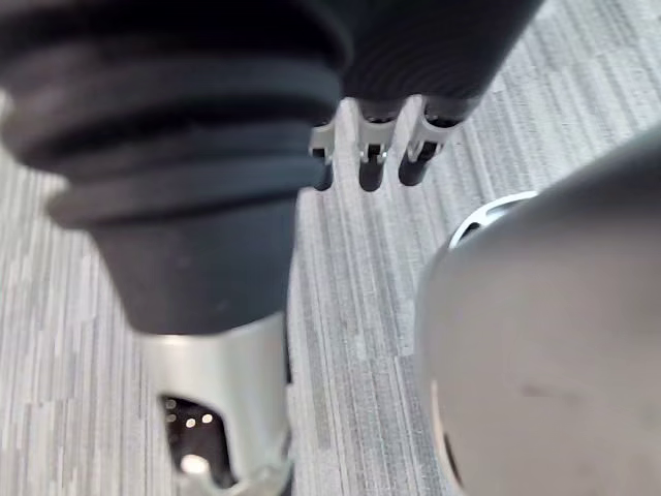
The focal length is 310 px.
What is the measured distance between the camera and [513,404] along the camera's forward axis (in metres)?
0.16

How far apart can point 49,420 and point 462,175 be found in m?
1.52

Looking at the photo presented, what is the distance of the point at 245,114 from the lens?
0.243 feet

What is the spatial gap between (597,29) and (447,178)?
36.4cm

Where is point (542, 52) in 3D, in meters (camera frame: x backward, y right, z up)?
(-0.577, 0.417, 0.392)

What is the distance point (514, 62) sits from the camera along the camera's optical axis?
1.957 ft

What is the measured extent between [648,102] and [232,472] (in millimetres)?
759

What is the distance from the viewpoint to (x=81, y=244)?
1191mm

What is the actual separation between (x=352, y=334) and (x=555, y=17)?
2.385ft

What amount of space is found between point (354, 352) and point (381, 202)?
0.32 metres

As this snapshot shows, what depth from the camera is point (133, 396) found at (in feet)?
2.96

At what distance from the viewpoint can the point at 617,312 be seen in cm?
11.8

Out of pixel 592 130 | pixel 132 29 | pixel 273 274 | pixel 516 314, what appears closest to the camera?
pixel 132 29

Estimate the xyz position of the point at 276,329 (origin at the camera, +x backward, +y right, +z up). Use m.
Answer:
(-0.120, -0.017, -0.027)

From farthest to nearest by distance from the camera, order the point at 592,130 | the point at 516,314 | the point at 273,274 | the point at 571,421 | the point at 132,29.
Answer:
the point at 592,130 > the point at 516,314 > the point at 571,421 > the point at 273,274 > the point at 132,29

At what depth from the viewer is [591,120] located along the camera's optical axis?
52.3cm

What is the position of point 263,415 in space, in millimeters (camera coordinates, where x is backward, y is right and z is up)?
(-124, -23, -62)

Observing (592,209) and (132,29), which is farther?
(592,209)

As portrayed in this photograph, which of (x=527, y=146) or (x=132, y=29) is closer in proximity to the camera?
(x=132, y=29)

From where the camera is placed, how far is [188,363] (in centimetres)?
11.0

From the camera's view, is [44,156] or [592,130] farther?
[592,130]

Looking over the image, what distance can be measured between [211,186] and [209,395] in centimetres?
7.7

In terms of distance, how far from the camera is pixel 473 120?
0.61 m
